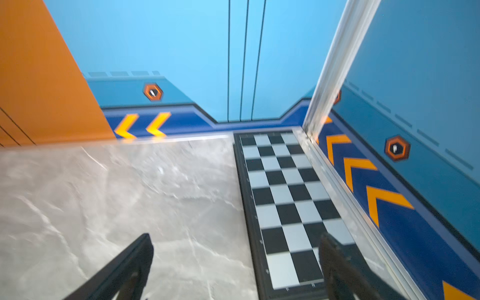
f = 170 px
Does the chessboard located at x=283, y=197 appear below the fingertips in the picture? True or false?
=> False.
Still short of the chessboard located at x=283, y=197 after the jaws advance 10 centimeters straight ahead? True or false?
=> True.
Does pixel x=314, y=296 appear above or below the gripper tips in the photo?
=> Below.
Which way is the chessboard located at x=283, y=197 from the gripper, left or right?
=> Right.
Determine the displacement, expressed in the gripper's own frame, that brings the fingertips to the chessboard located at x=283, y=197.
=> Right by 8.7 centimeters, down by 12.8 centimeters, forward by 17.5 centimeters.
